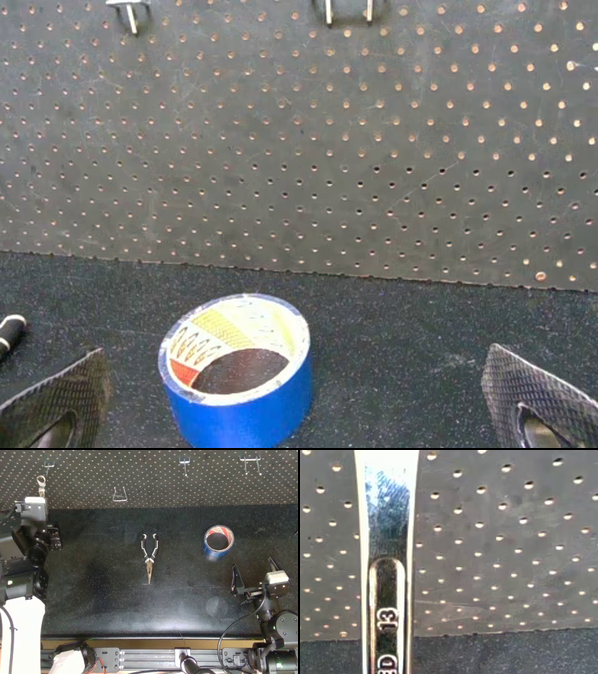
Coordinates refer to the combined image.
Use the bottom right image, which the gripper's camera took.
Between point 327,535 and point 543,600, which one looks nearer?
point 327,535

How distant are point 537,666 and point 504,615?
50mm

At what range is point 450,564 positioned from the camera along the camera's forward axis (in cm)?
26.9

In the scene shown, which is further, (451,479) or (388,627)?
(451,479)

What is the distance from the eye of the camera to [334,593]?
0.284 m

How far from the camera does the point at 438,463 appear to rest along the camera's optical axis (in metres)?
0.208

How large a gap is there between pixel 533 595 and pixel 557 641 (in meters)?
0.059

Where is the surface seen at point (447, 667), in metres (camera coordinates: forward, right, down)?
(0.323, -0.001, 0.091)

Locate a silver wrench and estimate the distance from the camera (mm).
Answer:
(385, 557), 73 mm

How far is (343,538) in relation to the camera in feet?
0.793

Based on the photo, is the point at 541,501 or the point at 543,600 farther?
the point at 543,600

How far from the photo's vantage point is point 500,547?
26.1 centimetres

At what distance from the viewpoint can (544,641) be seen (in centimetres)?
33.6

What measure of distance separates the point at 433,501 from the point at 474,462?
0.033 metres

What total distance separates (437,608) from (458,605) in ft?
0.055

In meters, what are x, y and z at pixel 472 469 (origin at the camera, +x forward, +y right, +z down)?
(0.213, 0.011, -0.049)

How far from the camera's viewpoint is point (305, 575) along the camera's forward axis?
26.5 cm

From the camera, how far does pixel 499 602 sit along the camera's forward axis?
30.8 cm
